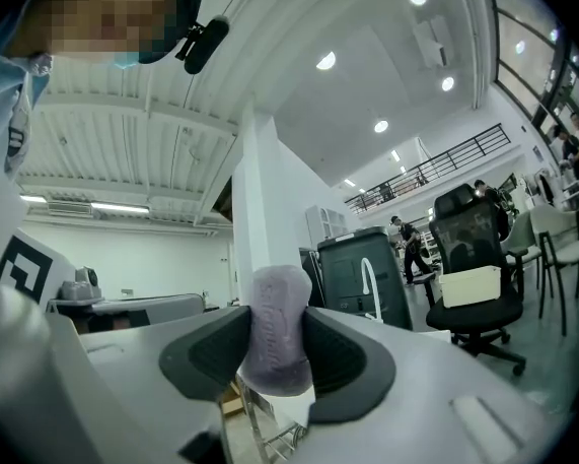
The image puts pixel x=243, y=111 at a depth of 1.34 metres.
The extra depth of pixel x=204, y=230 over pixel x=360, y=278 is 2.72 metres.
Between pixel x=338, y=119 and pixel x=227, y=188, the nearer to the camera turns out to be pixel x=227, y=188.
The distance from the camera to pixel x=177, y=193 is 2.37 metres.
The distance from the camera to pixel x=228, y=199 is 2.76 metres.
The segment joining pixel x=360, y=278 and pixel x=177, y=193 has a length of 3.06 metres.
